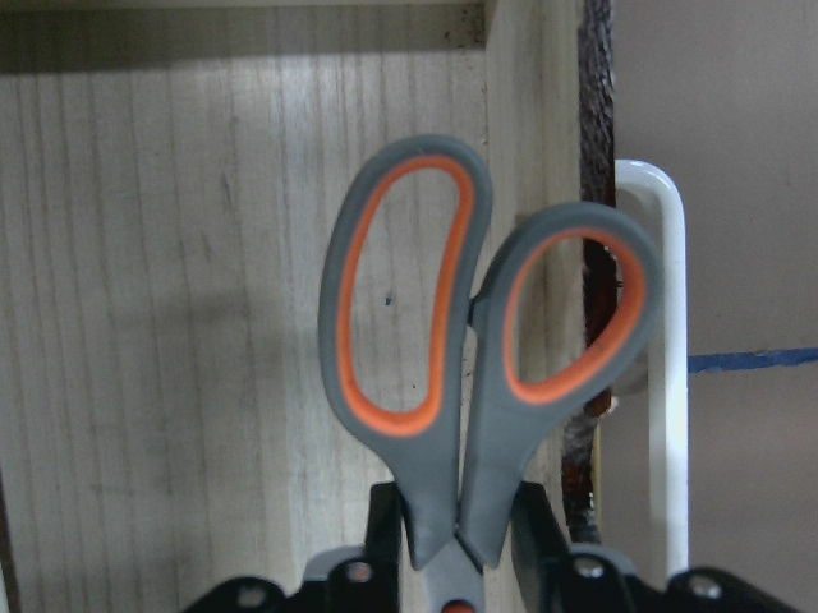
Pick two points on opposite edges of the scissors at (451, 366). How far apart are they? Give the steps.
Physical size ≈ 6.5 cm
Edge pixels: (321, 287), (554, 428)
Size in the image = √((554 - 321)² + (428 - 287)²) = 272 px
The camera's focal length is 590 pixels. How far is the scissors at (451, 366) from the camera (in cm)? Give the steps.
Depth = focal length × physical size / size in the image = 590 × 6.5 / 272 = 14.1 cm
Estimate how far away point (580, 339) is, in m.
0.150
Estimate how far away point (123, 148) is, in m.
0.204
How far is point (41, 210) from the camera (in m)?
0.204
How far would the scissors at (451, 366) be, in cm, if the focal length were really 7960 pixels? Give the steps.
Depth = focal length × physical size / size in the image = 7960 × 6.5 / 272 = 190.2 cm
